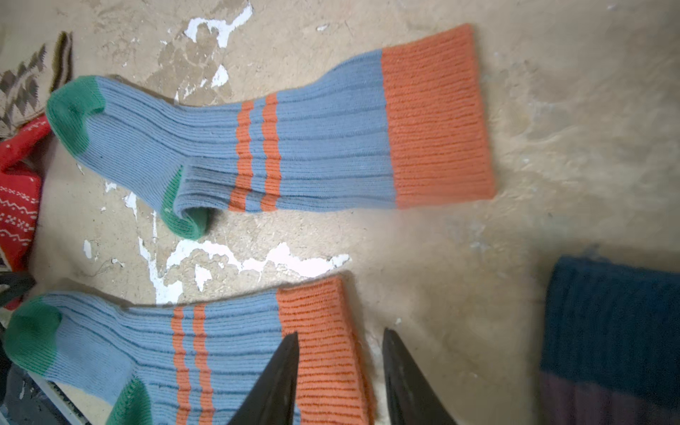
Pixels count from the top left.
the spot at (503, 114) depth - 104mm.
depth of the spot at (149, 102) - 179mm.
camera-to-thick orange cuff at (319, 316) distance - 123mm.
